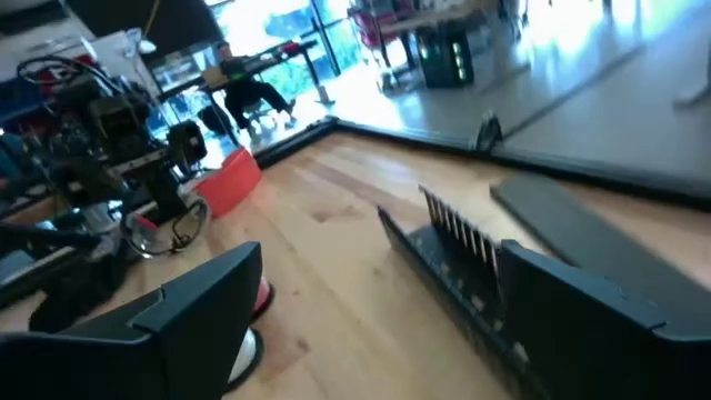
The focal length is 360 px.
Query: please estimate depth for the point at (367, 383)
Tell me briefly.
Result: The point at (367, 383) sits 25.5 cm from the camera.
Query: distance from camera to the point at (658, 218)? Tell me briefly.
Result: From where the picture was taken, the point at (658, 218) is about 29.1 cm away.
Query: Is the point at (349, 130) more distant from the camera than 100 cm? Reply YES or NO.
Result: NO
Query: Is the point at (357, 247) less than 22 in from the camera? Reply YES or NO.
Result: YES
